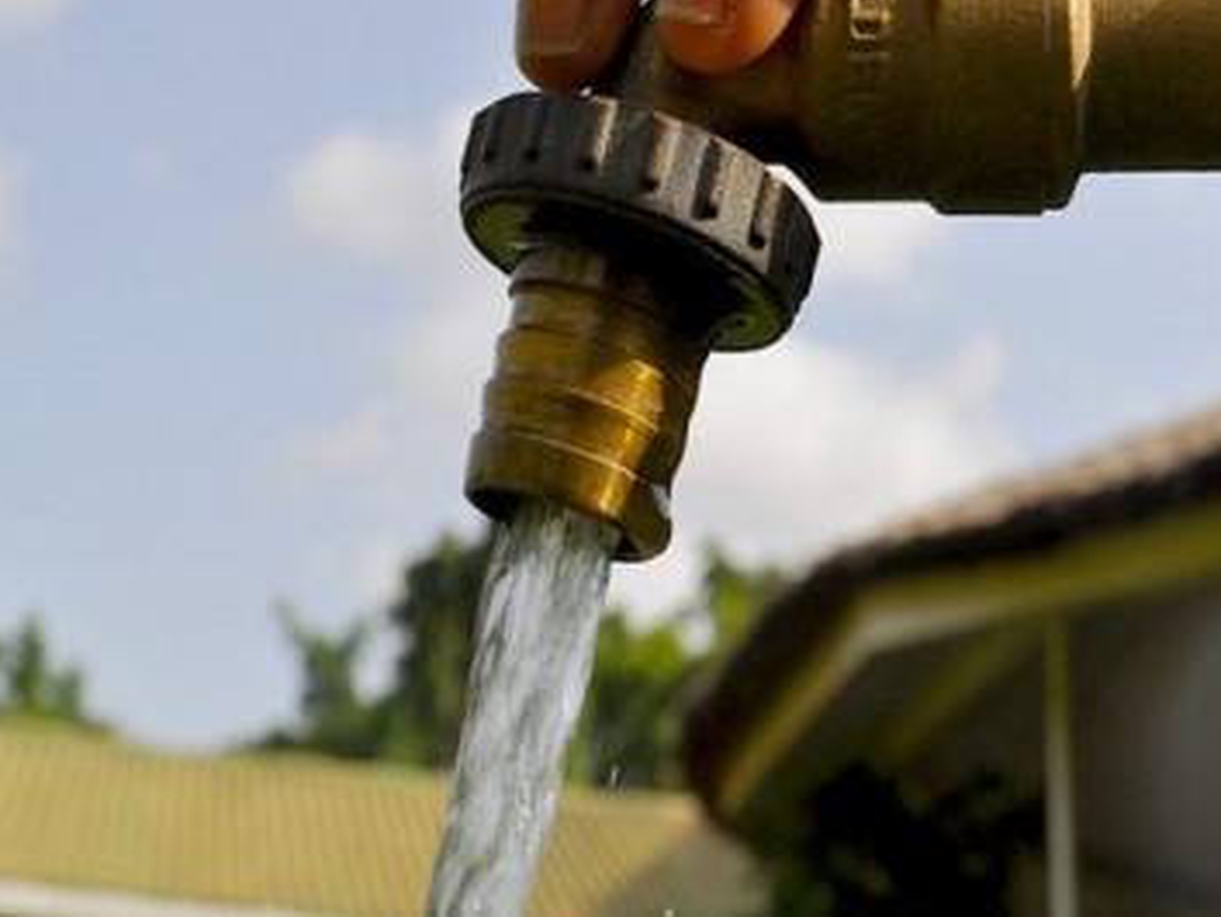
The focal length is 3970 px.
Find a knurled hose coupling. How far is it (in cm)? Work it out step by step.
Location: (617, 295)
Opposite edges: (582, 510), (648, 109)
Apparent size = sqrt((648 - 582)**2 + (510 - 109)**2) = 406 px
Real size ~ 4.8 cm
Distance = focal length * real size / apparent size = 3970 * 4.8 / 406 = 46.9 cm
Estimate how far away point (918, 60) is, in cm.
49.0
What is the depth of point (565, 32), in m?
0.485
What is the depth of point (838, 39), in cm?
49.0
